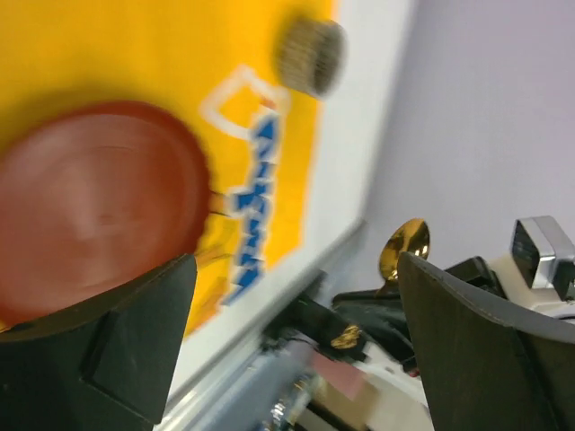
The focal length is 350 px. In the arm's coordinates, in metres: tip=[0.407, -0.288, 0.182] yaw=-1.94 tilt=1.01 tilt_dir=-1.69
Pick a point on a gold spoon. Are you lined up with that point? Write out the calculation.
Gold spoon: pixel (410, 238)
Spot straight below the gripper: (87, 166)
Error right in the picture ≈ 0.116 m
Error up in the picture ≈ -0.062 m
Picture right, in the arm's axes = (cos(yaw), sin(yaw)) = (cos(-1.94), sin(-1.94)) = (-0.361, -0.933)
Picture up, in the arm's axes = (-sin(yaw), cos(yaw)) = (0.933, -0.361)
Move = error right · picture right + error up · picture up = 0.116 · (-0.361, -0.933) + (-0.062) · (0.933, -0.361) = (-0.100, -0.086) m
Target = tip + move = (0.407, -0.288) + (-0.100, -0.086) = (0.307, -0.374) m
Distance to move = √((-0.100)² + (-0.086)²) = 0.132 m
Lined up (within 0.02 m)? 0.132 ≥ 0.02, so no
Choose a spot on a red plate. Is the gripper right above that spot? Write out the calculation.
Red plate: pixel (104, 188)
Spot straight below the gripper: (87, 166)
Error right in the picture ≈ 0.006 m
Error up in the picture ≈ -0.020 m
Picture right, in the arm's axes = (cos(yaw), sin(yaw)) = (cos(-1.94), sin(-1.94)) = (-0.361, -0.933)
Picture up, in the arm's axes = (-sin(yaw), cos(yaw)) = (0.933, -0.361)
Move = error right · picture right + error up · picture up = 0.006 · (-0.361, -0.933) + (-0.020) · (0.933, -0.361) = (-0.021, 0.002) m
Target = tip + move = (0.407, -0.288) + (-0.021, 0.002) = (0.386, -0.286) m
Distance to move = √((-0.021)² + 0.002²) = 0.021 m
Lined up (within 0.02 m)? 0.021 ≥ 0.02, so no
